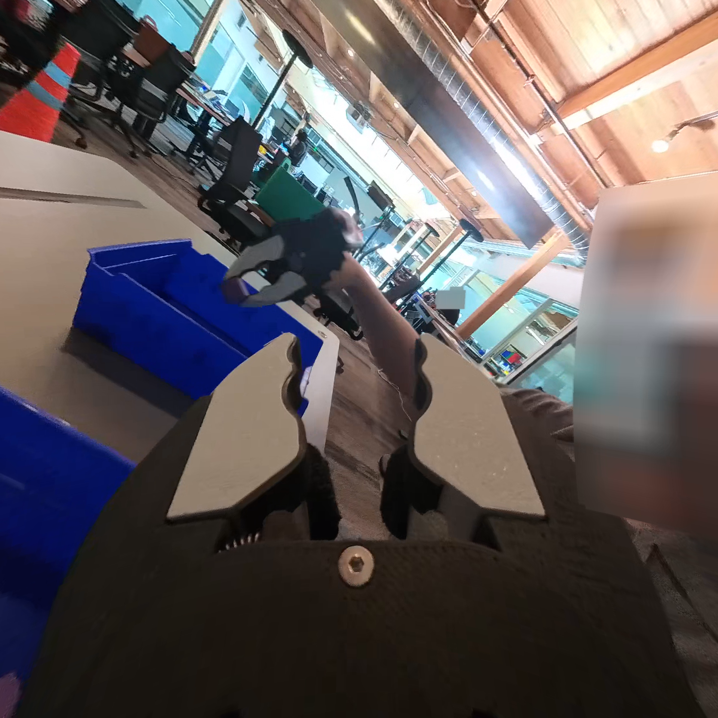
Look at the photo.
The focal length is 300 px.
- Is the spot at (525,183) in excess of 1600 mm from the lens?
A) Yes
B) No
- A
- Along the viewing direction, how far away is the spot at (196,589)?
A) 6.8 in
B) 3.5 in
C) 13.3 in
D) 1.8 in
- D
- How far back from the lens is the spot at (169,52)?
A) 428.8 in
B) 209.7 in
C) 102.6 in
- C
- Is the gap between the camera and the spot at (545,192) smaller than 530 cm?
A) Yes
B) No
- A
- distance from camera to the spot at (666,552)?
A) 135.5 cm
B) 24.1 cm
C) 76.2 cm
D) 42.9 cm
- B
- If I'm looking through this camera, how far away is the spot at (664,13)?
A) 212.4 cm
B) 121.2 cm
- A
